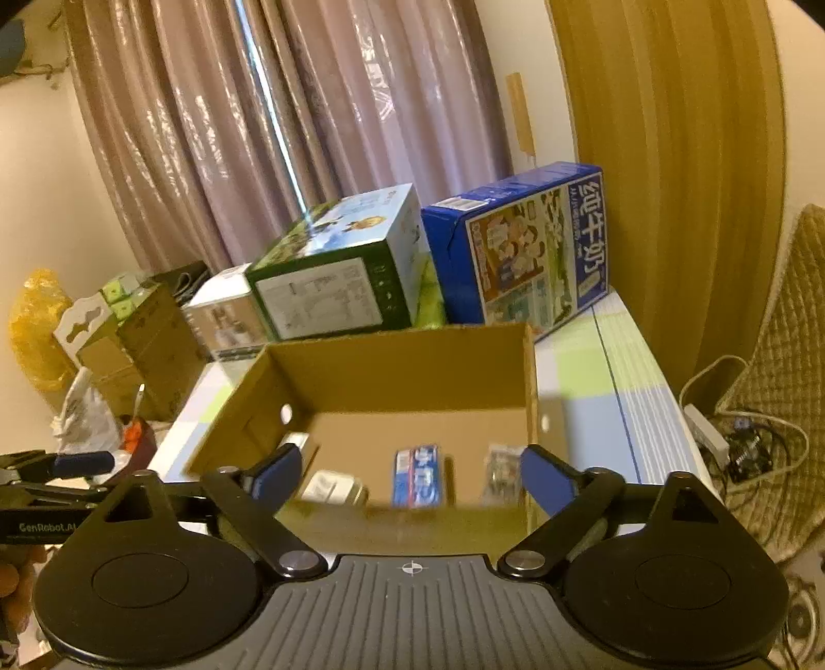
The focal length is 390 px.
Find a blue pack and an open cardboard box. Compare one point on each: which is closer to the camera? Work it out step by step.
Blue pack: pixel (419, 477), depth: about 39.1 cm
Open cardboard box: pixel (402, 371), depth: about 46.4 cm
Comparison: 39.1 < 46.4
Closer to the camera: blue pack
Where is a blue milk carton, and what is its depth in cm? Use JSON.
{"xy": [521, 248], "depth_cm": 46.8}
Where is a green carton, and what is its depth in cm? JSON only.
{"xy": [341, 273], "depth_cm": 44.9}
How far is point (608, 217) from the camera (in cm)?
57.5
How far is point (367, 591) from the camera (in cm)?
5.0
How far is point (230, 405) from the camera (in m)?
0.412
